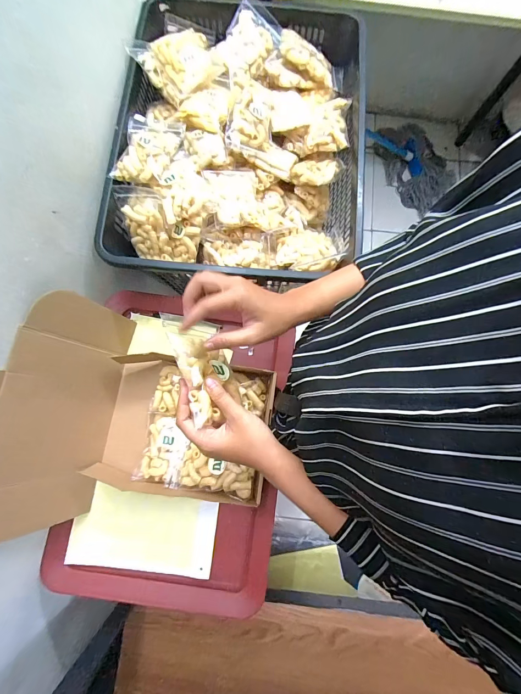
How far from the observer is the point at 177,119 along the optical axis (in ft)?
1.836

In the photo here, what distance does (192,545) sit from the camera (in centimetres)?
53.0

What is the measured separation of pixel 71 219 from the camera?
1.498 feet

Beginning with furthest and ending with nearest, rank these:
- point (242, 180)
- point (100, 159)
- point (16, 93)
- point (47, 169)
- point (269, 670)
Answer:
point (269, 670), point (242, 180), point (100, 159), point (47, 169), point (16, 93)

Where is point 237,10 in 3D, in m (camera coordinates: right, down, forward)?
(-0.044, -0.653, 0.593)

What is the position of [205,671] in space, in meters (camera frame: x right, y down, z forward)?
(-0.113, 0.672, 0.633)

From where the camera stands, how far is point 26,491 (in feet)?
1.398

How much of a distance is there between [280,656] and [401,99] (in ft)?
6.021

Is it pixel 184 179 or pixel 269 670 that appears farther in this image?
pixel 269 670

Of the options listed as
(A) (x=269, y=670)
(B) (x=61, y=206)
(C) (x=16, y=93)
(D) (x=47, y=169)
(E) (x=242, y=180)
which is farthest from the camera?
(A) (x=269, y=670)

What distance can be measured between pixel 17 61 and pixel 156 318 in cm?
37.7

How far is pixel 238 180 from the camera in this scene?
0.563m

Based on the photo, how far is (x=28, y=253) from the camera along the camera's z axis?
0.389 metres

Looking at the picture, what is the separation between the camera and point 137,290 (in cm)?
58.8

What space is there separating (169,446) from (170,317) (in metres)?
0.244

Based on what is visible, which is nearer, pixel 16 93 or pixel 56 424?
pixel 16 93

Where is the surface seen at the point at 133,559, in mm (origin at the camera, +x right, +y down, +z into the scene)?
(-215, 360, 517)

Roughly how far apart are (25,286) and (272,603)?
2.514 ft

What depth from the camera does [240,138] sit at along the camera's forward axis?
0.549 meters

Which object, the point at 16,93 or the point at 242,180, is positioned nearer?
the point at 16,93

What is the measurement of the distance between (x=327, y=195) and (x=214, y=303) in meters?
0.460

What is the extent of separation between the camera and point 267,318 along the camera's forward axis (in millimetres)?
318

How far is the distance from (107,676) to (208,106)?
0.935 metres
